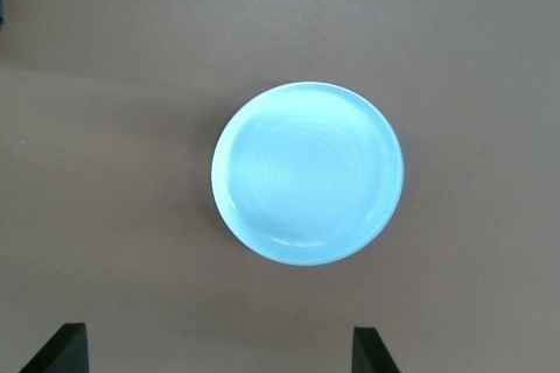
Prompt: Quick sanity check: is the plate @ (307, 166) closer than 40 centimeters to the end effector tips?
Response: yes

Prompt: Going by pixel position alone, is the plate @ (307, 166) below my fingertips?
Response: no

